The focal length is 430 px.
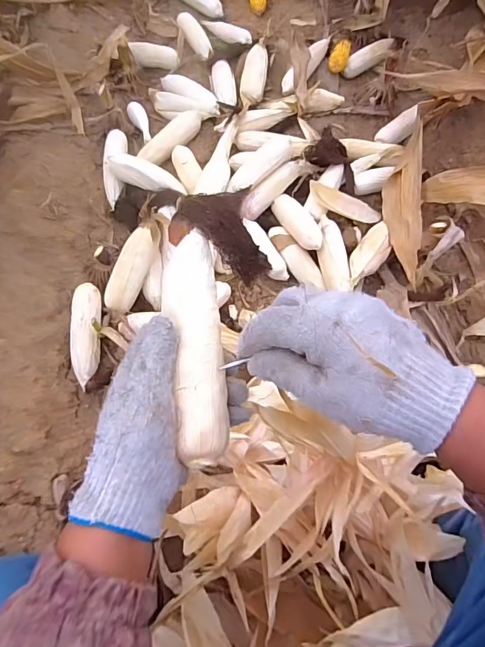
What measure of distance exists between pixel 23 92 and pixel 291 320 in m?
1.118

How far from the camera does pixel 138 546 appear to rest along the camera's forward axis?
1.002 ft

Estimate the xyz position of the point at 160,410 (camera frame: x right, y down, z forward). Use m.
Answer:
(-0.057, 0.060, 0.307)

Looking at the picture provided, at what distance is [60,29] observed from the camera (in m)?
1.154

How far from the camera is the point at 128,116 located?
3.486 ft

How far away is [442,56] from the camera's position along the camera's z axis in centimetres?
114.2

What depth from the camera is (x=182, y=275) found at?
0.357 meters

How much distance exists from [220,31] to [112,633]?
1.327 meters

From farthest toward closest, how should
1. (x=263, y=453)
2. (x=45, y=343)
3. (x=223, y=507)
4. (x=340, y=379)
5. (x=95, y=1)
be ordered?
(x=95, y=1), (x=45, y=343), (x=263, y=453), (x=223, y=507), (x=340, y=379)

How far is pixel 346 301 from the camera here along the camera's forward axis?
11.73 inches

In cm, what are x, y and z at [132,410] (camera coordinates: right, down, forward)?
(-7.6, 5.9, 30.3)

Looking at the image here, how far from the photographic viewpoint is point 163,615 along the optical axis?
56.1cm

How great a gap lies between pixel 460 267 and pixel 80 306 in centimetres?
81.1

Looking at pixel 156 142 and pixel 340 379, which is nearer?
pixel 340 379

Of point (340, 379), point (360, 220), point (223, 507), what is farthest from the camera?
point (360, 220)

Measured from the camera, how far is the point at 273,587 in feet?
1.909

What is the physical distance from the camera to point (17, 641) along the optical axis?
0.260 m

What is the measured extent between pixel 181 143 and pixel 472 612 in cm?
97.1

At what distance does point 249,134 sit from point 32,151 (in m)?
0.516

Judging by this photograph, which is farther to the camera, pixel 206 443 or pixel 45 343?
pixel 45 343

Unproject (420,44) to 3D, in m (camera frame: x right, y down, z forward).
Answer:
(0.513, -0.804, 1.175)

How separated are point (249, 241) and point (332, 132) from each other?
0.830 metres

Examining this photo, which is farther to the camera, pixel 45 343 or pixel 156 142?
pixel 156 142
